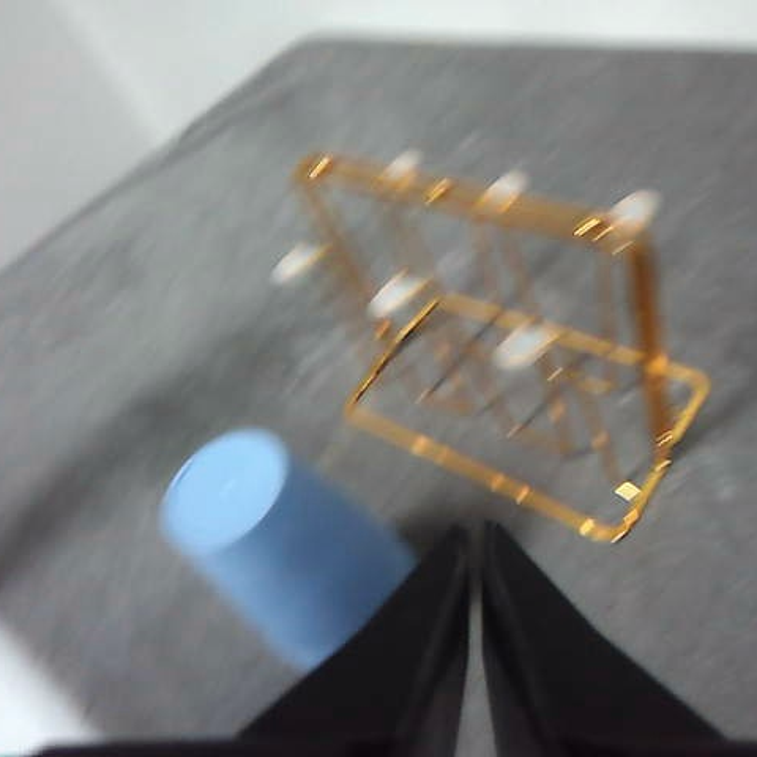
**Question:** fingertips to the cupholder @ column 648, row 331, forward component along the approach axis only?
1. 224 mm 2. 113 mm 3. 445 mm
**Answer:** 1.

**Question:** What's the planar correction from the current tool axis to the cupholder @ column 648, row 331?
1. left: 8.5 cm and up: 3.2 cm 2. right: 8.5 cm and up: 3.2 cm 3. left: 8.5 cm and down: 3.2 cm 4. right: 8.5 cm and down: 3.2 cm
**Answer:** 4.

